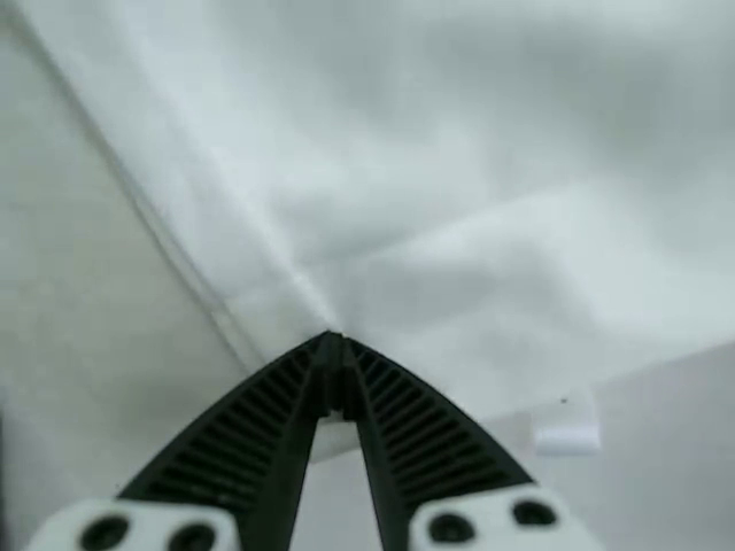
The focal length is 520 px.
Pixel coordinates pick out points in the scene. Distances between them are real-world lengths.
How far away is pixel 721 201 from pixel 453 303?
6.3cm

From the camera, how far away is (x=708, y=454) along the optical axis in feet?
0.409

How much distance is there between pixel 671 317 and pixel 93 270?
0.439 feet

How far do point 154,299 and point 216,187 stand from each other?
0.031 meters

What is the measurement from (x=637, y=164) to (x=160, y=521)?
0.375 feet

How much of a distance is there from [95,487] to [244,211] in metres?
0.087

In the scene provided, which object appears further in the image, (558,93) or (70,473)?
(70,473)

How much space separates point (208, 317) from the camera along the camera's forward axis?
4.86 inches

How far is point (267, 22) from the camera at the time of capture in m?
0.106

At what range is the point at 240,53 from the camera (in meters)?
0.108

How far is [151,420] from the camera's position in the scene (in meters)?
0.132

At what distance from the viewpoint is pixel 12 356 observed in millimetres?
130

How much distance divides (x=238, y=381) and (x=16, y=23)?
0.091 metres

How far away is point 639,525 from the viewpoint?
5.18 inches

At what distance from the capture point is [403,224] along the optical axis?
0.395ft

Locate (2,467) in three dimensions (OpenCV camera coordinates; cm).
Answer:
(-9.9, 5.2, 14.0)

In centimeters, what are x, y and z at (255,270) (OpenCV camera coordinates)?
(-2.6, -0.1, 12.2)

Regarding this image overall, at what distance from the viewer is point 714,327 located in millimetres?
117

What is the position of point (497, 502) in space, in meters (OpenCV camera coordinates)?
(0.019, 0.033, 0.076)

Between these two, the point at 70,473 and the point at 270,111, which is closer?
the point at 270,111
